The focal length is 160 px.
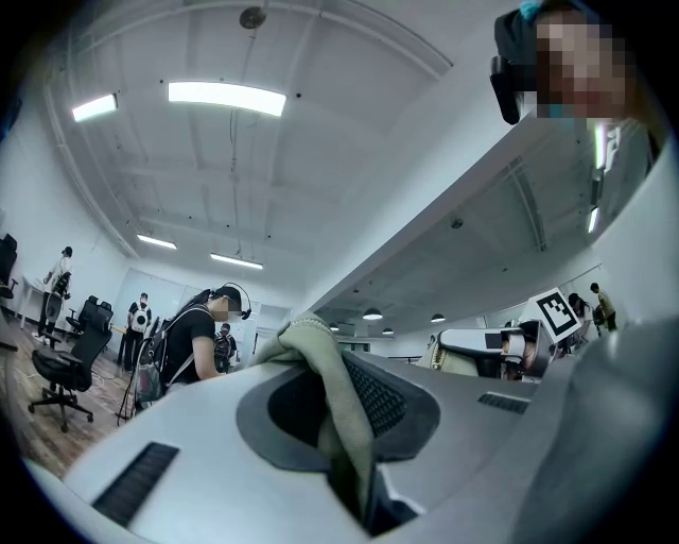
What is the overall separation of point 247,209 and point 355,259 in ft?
8.59

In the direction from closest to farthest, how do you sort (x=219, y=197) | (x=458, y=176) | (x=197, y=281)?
1. (x=458, y=176)
2. (x=219, y=197)
3. (x=197, y=281)

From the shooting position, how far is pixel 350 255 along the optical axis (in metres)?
2.16

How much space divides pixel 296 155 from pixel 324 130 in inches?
22.45

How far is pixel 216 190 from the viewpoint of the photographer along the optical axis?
2507 mm

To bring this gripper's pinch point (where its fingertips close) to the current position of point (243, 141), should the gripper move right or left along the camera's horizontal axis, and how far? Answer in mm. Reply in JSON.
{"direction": "left", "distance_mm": 1384}

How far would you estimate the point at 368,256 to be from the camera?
1.67 m

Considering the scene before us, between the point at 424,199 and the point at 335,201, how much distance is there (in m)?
2.04

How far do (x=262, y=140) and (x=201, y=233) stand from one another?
3.01 m

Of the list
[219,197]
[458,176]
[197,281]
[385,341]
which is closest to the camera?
[458,176]

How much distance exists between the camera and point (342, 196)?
8.922 ft

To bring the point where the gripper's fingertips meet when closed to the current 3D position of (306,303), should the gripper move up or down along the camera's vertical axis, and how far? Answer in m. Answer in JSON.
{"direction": "down", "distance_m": 0.714}

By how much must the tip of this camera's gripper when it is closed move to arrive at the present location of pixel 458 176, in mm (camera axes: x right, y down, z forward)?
(784, -676, 686)

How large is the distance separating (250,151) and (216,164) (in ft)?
2.38

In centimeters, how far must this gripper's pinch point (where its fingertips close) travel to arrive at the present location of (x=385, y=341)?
738.4

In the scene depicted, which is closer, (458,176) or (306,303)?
(458,176)

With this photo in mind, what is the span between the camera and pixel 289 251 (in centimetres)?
424.4

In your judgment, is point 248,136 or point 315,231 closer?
point 248,136

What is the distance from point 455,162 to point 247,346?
4.85 m

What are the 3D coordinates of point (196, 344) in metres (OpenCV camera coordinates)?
(-0.646, 0.333, 0.563)

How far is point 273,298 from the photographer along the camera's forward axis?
4353 mm

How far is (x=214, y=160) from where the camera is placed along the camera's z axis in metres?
1.97

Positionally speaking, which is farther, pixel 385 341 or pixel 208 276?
pixel 385 341

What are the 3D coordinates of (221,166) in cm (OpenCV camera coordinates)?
(-197.3, -182.7, 208.6)

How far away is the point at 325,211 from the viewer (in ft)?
10.04

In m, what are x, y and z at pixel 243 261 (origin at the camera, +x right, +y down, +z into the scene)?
(-2.000, -0.237, 3.160)

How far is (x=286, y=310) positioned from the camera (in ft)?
15.09
